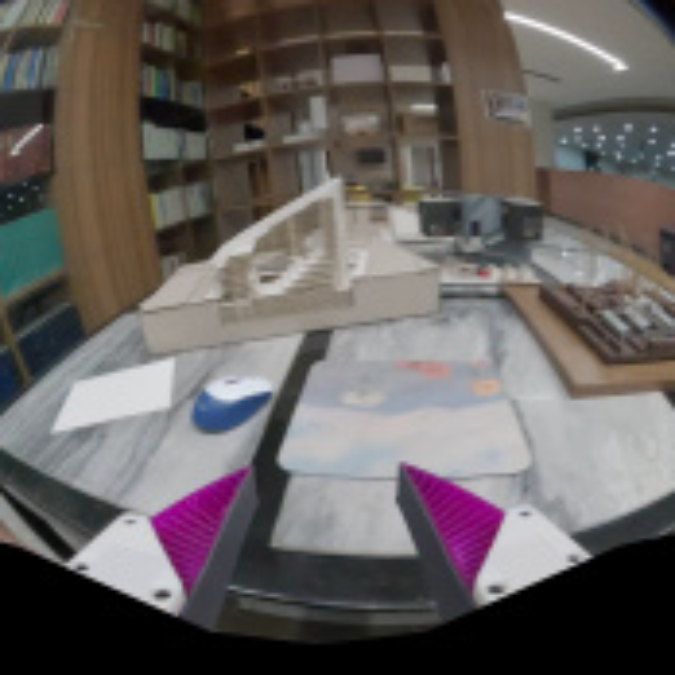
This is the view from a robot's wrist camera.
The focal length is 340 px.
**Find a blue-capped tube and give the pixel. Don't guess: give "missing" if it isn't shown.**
missing

**Roughly how far is the spot at (x=153, y=192) from the spot at (x=195, y=160) in the actual scene? A rough figure will do. Say it as you would aloud.**
forty-five centimetres

**Estimate the distance between the camera and the spot at (x=277, y=382). A rough figure will do. Say it as you would aloud.**
forty-six centimetres

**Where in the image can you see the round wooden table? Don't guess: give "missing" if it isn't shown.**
missing

**Find a pale building model and give the pixel. Don't guess: give "missing" if it isn't shown.**
(x=292, y=273)

